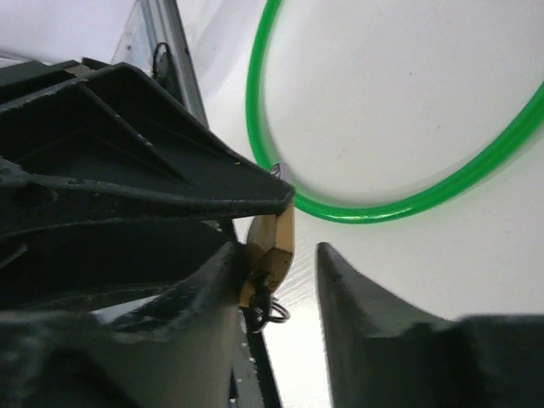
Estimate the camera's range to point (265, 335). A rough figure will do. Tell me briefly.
Roughly 35 cm from the viewpoint.
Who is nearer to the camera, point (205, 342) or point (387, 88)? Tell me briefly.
Point (205, 342), it seems.
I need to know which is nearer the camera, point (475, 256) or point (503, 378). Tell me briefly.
Point (503, 378), by the look of it.
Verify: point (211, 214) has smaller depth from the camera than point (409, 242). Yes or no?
yes
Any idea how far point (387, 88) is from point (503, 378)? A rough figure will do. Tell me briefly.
Straight line: 26 cm.
